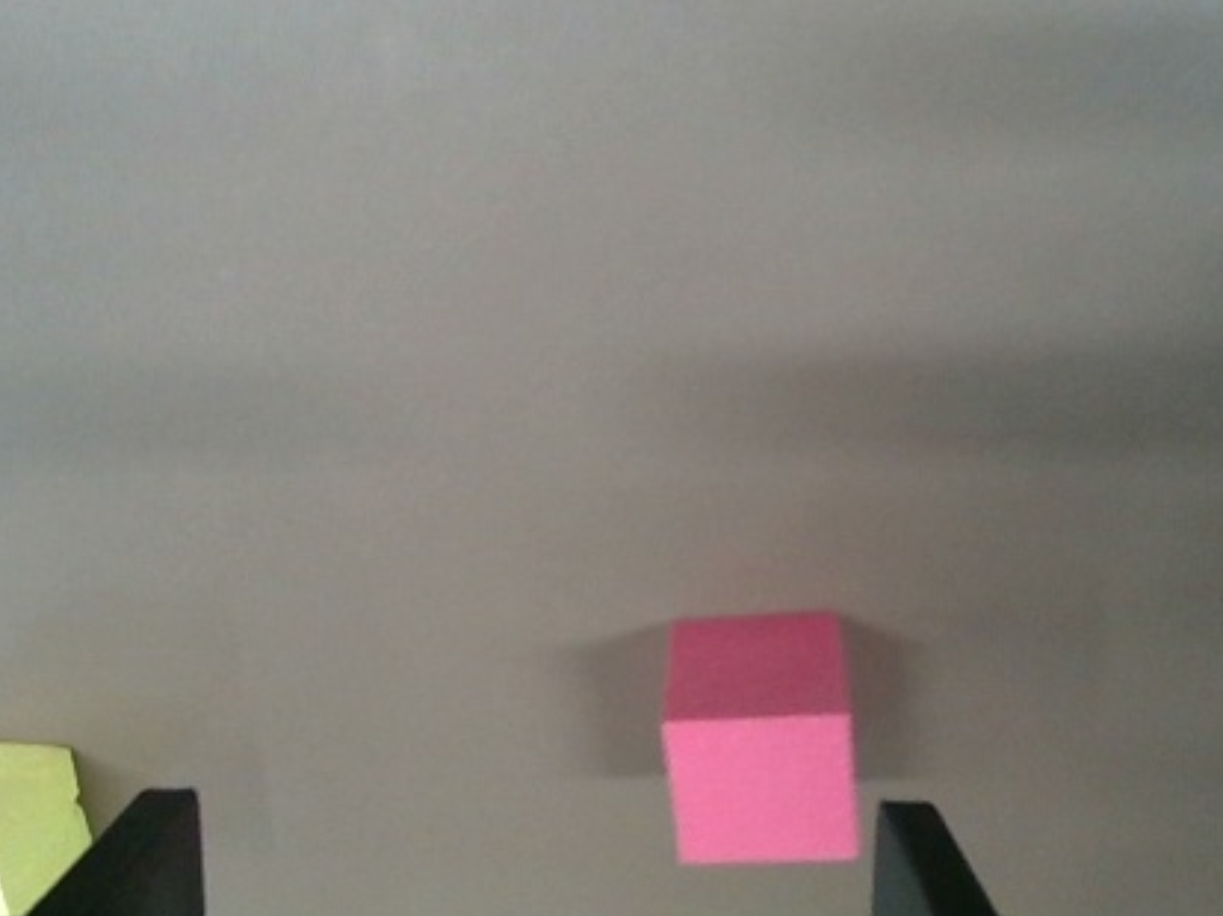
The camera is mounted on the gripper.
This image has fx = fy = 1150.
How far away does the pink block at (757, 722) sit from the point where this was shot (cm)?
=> Close to 36.4 centimetres.
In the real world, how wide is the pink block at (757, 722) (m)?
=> Around 0.059 metres across.
